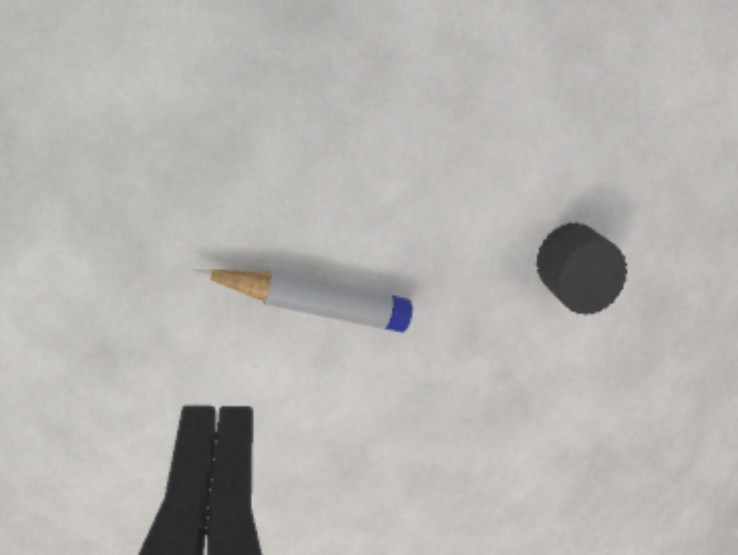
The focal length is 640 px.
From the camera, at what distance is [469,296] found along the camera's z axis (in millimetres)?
339

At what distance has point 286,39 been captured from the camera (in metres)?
0.276

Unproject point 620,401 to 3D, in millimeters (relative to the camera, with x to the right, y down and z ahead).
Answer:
(163, 78, 385)

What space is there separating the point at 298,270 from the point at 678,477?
0.325 metres

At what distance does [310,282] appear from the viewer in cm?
30.9

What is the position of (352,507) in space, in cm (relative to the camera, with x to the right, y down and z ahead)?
(-0.7, 14.4, 38.4)

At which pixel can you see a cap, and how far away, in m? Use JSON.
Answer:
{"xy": [582, 268], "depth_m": 0.310}

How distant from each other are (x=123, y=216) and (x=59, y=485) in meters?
0.184

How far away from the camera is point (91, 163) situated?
0.925 feet

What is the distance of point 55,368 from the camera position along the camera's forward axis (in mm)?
318

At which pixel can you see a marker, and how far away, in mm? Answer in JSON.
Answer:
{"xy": [318, 296], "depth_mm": 307}

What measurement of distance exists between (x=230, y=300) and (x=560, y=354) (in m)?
0.191

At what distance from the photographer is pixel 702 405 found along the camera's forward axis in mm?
401

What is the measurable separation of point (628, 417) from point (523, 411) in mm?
80

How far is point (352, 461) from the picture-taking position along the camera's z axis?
36.9 cm

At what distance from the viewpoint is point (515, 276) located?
13.36 inches
